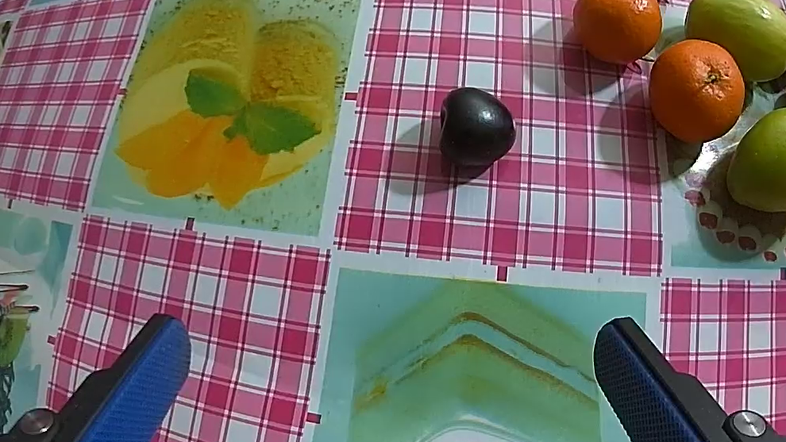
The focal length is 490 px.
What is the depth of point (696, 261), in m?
0.159
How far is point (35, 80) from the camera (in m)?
0.232
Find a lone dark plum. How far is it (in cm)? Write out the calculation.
Position in the image: (477, 126)
Endpoints: (477, 89), (477, 167)
Apparent size = 167 - 89 = 78 px
Physical size: about 2.8 cm
Depth = focal length * physical size / apparent size = 490 * 2.8 / 78 = 17.6 cm
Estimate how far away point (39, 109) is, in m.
0.223
